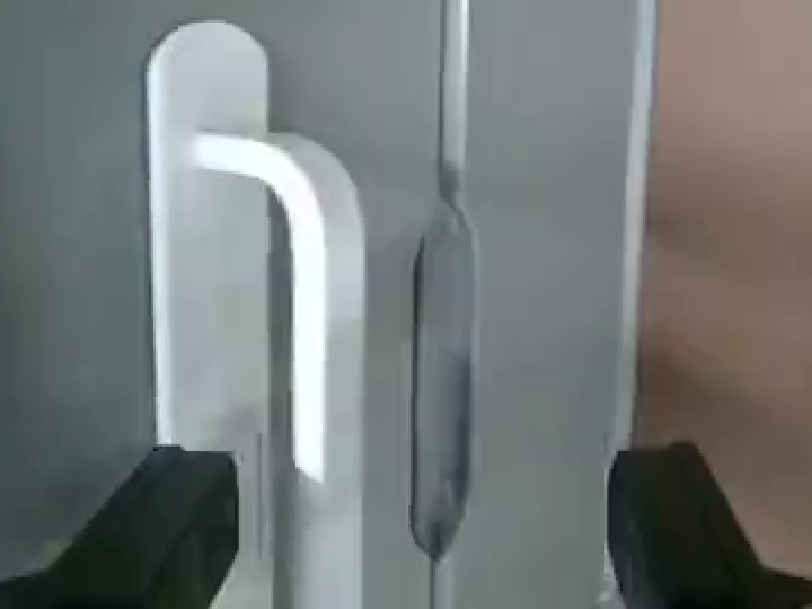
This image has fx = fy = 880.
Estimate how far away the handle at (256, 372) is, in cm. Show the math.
Real size ≈ 3.9 cm
Edge pixels: (155, 374), (361, 370)
Size in pixels = √((361 - 155)² + (374 - 370)²) = 206 px
Depth = focal length × real size / size in pixels = 880 × 3.9 / 206 = 16.7 cm
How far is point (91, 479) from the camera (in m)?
0.155
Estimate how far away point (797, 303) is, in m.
0.371
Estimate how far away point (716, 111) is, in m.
0.378
